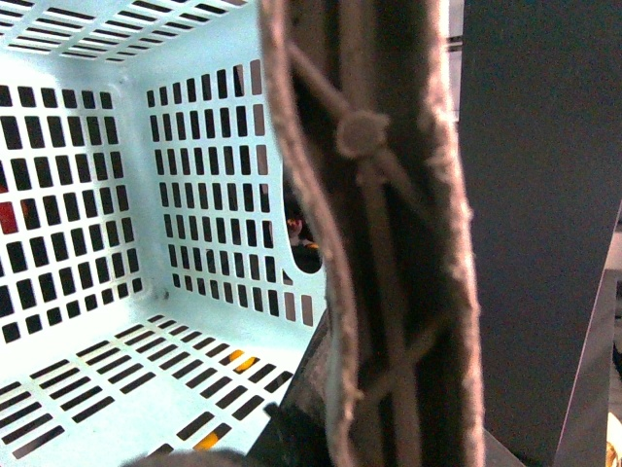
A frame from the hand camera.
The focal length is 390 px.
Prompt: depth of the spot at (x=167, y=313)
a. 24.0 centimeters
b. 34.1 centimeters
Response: b.

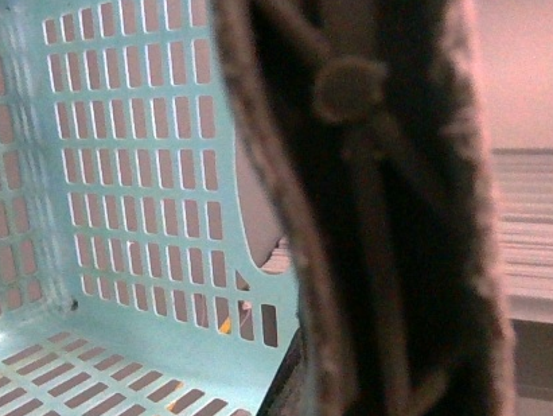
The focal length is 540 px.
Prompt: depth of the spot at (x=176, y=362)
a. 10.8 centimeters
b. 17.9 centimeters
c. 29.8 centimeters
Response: c.

